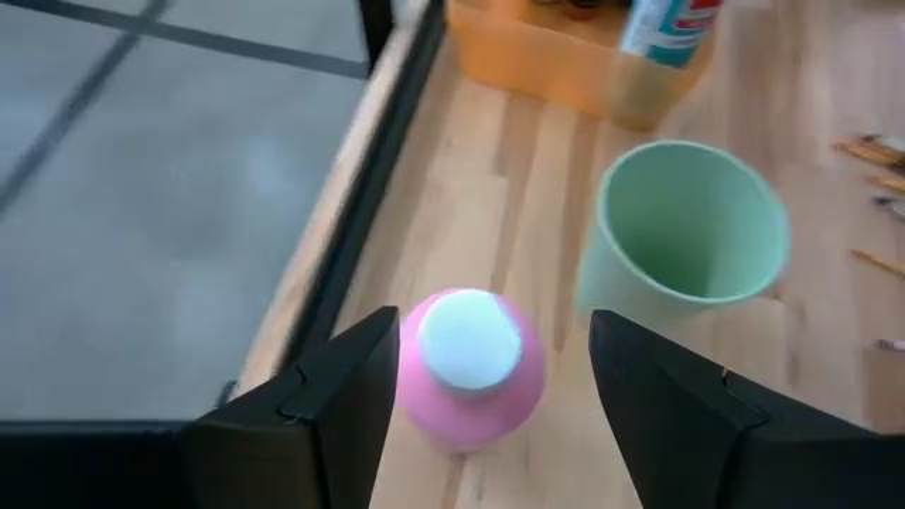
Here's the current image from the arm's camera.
Q: A point further along the ray from the light green cup past the pink bottle at (470, 389) lies on which side of the pink bottle at (470, 389), right or left?
A: left
Q: To stop the light green cup from being pushed sideways into the pink bottle at (470, 389), which side of the light green cup should a stopper go on, left or right, as the camera sees it?
A: left
Q: If the light green cup and the pink bottle at (470, 389) swapped places, would the light green cup end up closer to the camera than it is now?
A: yes
Q: If you read the image row by row starting at the bottom edge, which of the light green cup or the pink bottle at (470, 389) comes up first?
A: the pink bottle
Q: With y measured upward from the image's bottom edge, which of the light green cup or the pink bottle at (470, 389) comes first when sorting by y descending?
A: the light green cup
